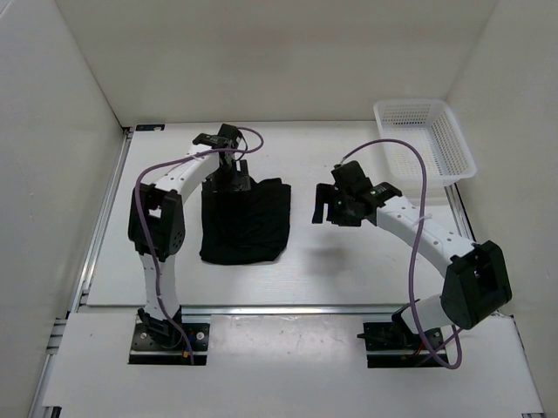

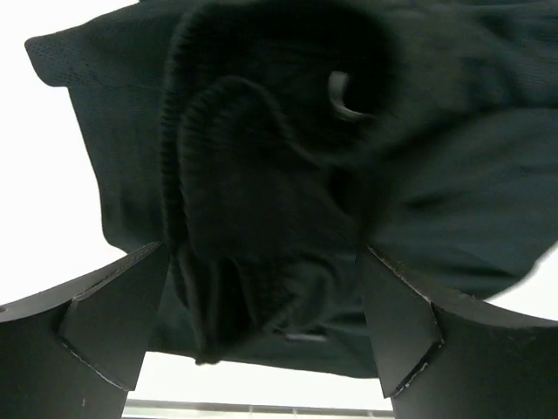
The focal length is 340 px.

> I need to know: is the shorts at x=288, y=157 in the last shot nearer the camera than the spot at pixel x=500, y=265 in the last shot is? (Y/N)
Y
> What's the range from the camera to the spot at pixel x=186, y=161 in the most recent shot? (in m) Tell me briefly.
Depth: 0.167m.
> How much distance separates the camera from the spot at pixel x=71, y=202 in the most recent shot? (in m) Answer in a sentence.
The depth is 0.215m.
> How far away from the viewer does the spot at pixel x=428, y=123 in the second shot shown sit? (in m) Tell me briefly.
0.167m.
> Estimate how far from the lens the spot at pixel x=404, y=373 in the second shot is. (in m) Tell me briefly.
0.096m, roughly.
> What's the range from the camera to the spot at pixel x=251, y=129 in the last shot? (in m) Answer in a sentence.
The depth is 0.167m.
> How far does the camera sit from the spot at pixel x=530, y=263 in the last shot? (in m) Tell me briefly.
Close to 0.218m.
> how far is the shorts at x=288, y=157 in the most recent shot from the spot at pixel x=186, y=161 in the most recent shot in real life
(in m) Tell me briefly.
approx 0.050m
